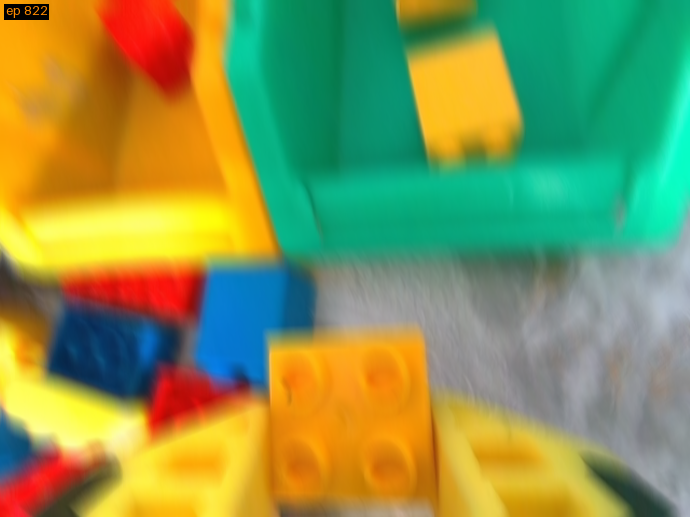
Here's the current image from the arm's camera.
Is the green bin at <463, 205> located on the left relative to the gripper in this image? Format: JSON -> {"answer": false}
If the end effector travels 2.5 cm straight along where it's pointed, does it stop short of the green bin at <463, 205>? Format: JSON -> {"answer": true}
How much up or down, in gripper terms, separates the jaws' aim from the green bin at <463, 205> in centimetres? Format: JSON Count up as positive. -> {"up_cm": 3.2}
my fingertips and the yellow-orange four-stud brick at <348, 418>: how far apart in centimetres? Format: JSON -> {"answer_cm": 1.3}
